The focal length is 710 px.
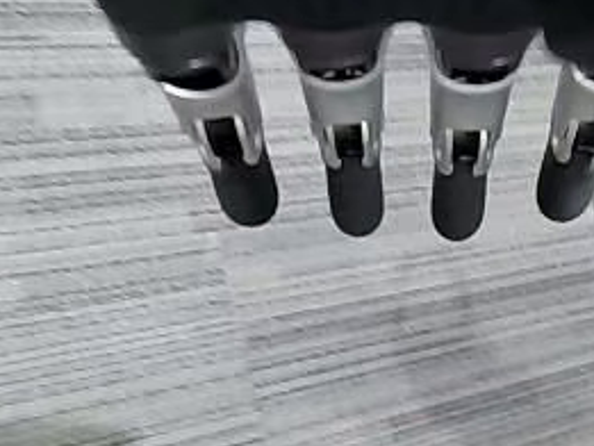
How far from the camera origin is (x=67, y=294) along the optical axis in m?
0.621

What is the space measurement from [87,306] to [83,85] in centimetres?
17.8

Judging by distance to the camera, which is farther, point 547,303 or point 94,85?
point 547,303

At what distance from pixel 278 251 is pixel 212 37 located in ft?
1.879

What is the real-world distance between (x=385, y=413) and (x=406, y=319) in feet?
0.310

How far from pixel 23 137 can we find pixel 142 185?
88 millimetres

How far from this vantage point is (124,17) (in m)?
0.095

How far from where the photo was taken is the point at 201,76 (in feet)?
0.430

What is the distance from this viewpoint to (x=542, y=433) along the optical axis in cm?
70.8

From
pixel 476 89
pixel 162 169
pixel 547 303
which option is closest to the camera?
pixel 476 89

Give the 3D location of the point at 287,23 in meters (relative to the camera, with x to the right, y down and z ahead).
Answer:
(0.000, -0.022, 0.091)

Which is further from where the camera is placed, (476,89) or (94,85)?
(94,85)

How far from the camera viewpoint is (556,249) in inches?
30.00

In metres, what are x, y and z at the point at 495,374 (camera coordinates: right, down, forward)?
(0.201, 0.152, 0.708)

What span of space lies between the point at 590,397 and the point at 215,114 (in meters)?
0.708

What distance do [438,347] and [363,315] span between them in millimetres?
85

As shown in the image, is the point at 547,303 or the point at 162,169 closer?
the point at 162,169

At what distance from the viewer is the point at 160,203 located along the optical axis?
2.159ft

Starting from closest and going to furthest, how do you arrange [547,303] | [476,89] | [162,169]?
[476,89] → [162,169] → [547,303]

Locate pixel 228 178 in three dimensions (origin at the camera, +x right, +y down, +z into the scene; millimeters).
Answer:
(-14, -9, 168)

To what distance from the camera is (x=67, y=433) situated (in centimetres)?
59.5

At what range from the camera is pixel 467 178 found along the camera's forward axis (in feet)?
0.527

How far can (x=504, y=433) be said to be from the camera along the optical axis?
2.279 feet
